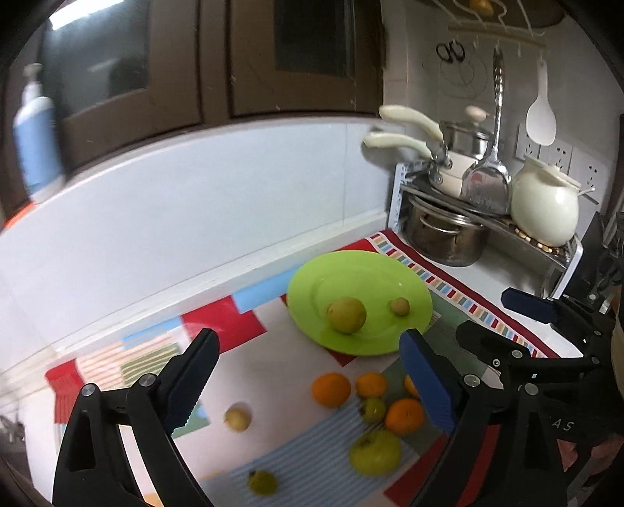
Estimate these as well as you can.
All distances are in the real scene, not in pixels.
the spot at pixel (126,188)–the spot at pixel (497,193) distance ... 543 mm
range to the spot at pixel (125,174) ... 199 mm
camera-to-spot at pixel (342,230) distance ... 455 mm
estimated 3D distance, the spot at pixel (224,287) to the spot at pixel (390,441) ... 298 mm
